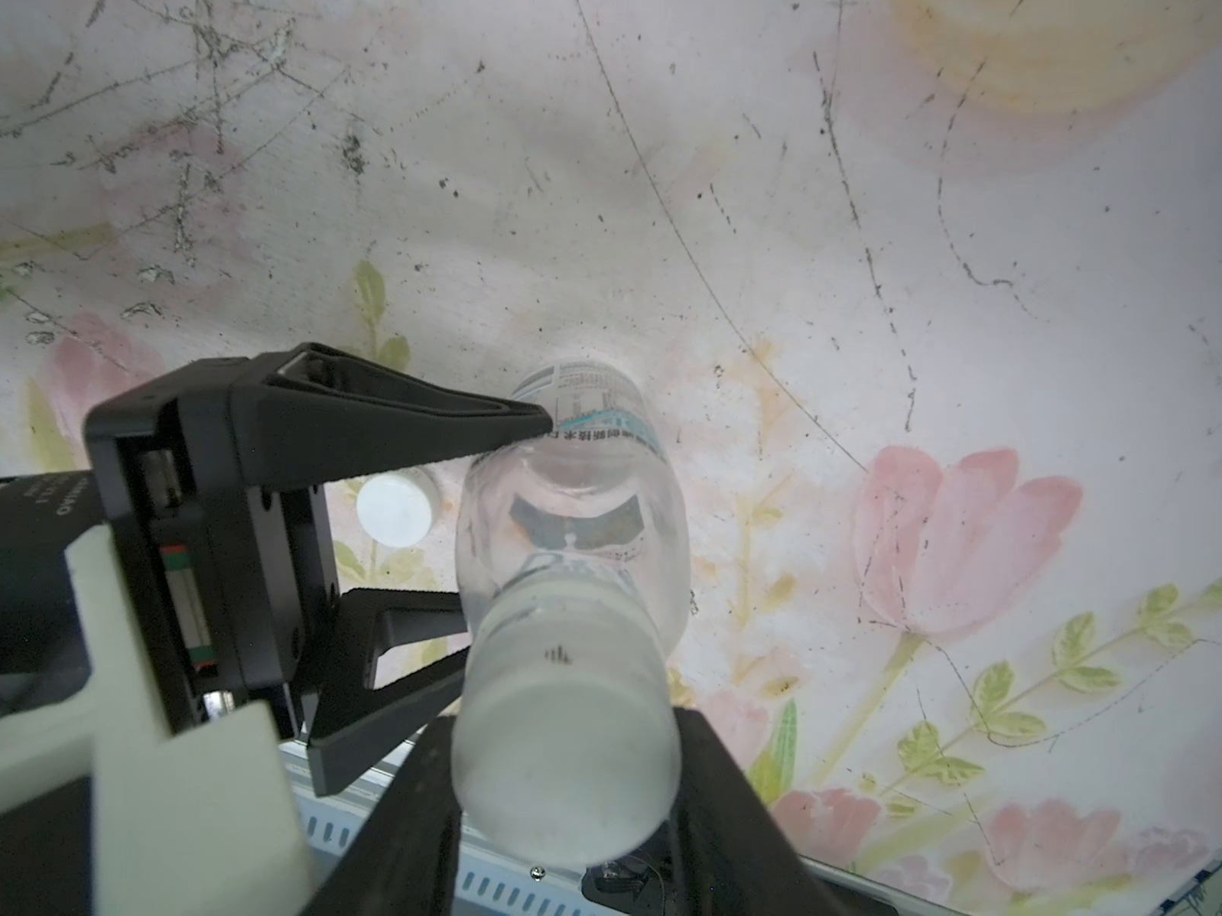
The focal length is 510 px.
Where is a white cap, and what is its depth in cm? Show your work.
Position in the image: (396, 497)
Edge pixels: (359, 518), (439, 500)
Span in pixels = sqrt((439 - 359)^2 + (518 - 500)^2) = 82 px
Actual span ≈ 4.2 cm
Distance from the camera = focal length * actual span / span in pixels = 510 * 4.2 / 82 = 26.1 cm
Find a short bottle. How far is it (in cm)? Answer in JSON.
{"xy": [585, 784], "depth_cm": 8.3}
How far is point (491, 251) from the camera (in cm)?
22.6
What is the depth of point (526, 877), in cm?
34.6
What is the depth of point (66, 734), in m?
0.069
